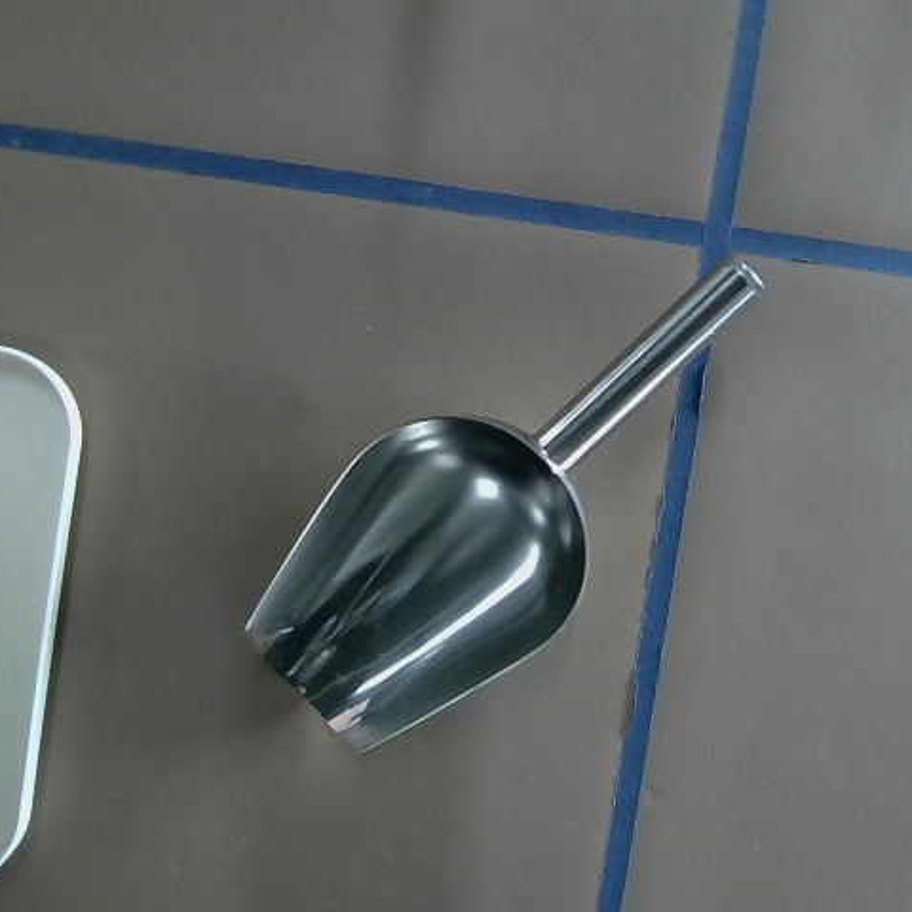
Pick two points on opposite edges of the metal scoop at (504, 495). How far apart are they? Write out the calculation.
Actual size ≈ 23.5 cm
Endpoints: (305, 695), (737, 262)
Size in pixels = √((737 - 305)² + (695 - 262)²) = 612 px
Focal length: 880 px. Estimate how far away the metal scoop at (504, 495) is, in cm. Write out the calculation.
Distance from the camera = focal length · actual size / size in pixels = 880 · 23.5 / 612 = 33.8 cm
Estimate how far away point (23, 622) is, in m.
0.365
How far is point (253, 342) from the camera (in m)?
0.362
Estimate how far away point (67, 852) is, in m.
0.374
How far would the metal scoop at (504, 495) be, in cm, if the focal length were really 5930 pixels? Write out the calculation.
Distance from the camera = focal length · actual size / size in pixels = 5930 · 23.5 / 612 = 227.7 cm
